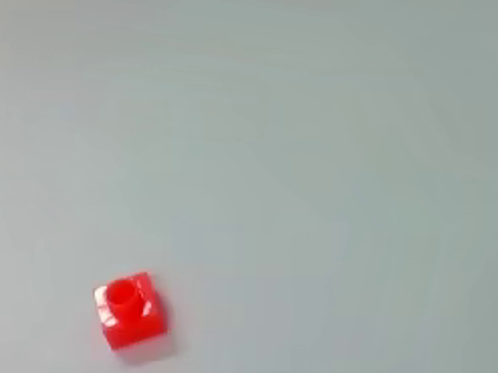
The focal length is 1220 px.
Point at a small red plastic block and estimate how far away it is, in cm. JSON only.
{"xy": [128, 305], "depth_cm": 32.2}
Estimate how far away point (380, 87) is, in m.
0.37
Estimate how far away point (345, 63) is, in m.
0.38
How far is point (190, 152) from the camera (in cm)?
36.8
